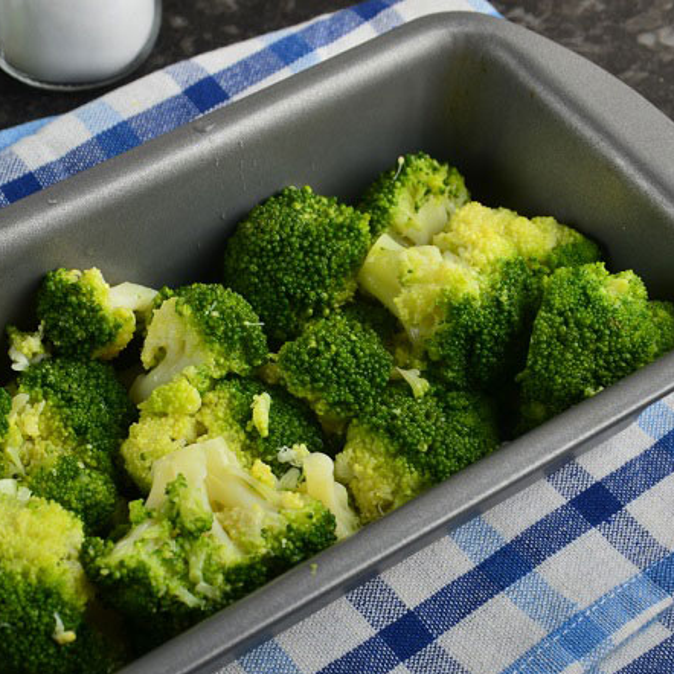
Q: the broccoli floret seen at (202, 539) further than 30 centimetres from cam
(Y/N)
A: Y
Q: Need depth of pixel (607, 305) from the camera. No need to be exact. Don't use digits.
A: fifty-three centimetres
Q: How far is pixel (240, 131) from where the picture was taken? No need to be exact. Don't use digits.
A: fifty-four centimetres
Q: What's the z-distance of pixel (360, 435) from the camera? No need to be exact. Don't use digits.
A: fifty-three centimetres
